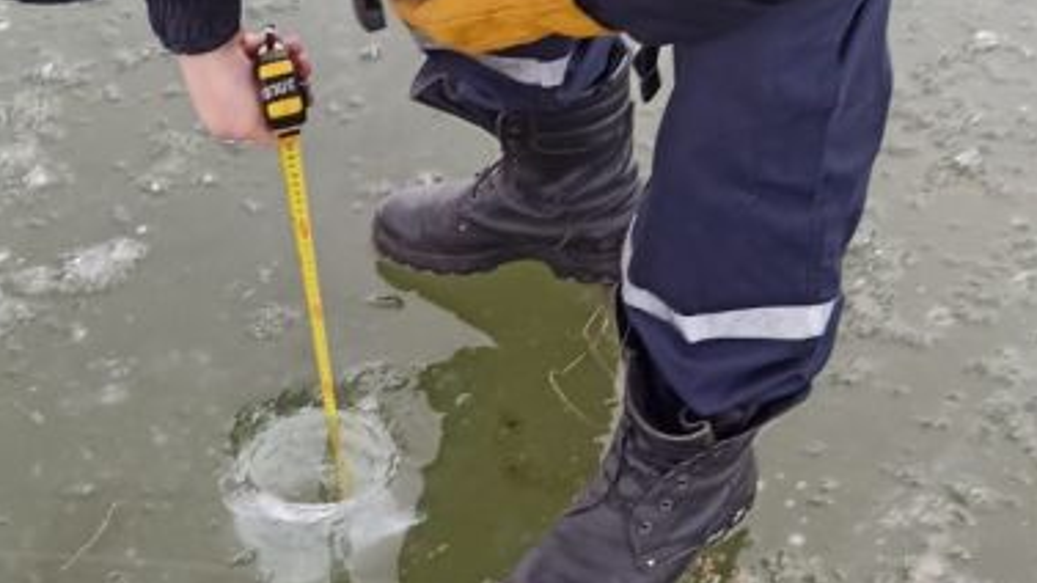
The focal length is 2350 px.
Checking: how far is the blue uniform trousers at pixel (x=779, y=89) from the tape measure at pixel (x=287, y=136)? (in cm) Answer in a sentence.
The straight-line distance between the blue uniform trousers at pixel (x=779, y=89) and the tape measure at pixel (x=287, y=136) is 44.2 cm.
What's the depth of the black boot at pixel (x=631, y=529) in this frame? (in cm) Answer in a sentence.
Seen from the camera, the black boot at pixel (x=631, y=529) lies at a depth of 192.4 cm.
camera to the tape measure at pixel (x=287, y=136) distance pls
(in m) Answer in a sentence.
From the lens, the tape measure at pixel (x=287, y=136) is about 1.977 m away.
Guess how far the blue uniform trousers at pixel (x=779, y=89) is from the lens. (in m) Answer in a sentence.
From where the picture was taken, the blue uniform trousers at pixel (x=779, y=89) is about 1.714 m away.
